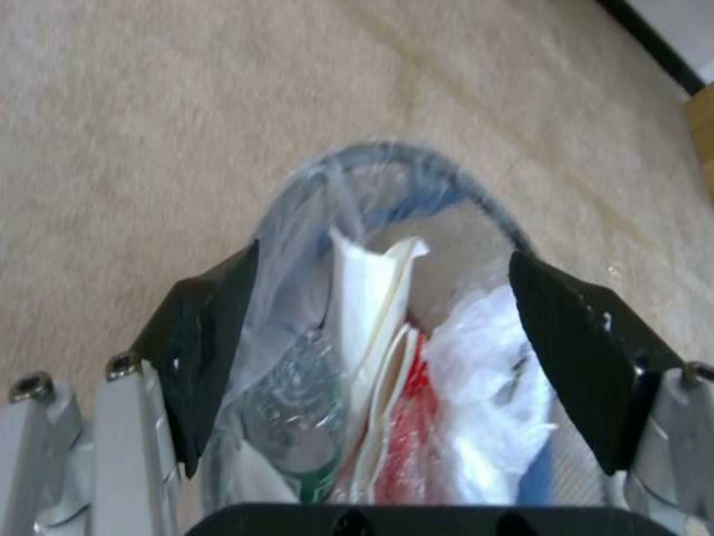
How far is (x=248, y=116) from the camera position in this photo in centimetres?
49.1

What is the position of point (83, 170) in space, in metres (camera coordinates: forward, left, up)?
(0.381, 0.288, 0.073)

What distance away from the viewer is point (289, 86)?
53.8 centimetres

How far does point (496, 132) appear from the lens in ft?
2.393

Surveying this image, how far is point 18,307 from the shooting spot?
323 mm

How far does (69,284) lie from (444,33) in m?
0.710

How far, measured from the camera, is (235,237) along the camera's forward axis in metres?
0.433

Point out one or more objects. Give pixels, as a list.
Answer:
- garbage (372, 298)

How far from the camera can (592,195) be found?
0.828 meters

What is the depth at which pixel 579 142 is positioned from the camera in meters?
0.871

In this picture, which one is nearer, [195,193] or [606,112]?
[195,193]

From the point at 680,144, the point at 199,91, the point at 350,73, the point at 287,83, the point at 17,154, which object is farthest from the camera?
the point at 680,144

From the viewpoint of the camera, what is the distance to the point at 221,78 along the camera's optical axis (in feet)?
1.611

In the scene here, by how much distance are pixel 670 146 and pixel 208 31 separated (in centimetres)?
133.5

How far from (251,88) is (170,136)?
125 mm

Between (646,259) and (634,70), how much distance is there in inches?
23.51

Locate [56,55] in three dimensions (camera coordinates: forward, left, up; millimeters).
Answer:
(404, 335, 174)

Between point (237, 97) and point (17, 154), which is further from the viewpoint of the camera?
point (237, 97)
